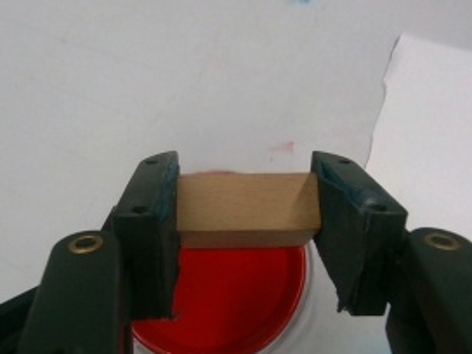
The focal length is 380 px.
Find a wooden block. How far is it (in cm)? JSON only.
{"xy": [242, 210], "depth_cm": 9.0}
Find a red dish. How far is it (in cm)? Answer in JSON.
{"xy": [240, 285], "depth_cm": 14.0}
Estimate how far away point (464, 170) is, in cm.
16.0
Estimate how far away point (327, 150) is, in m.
0.172
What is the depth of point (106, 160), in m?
0.184
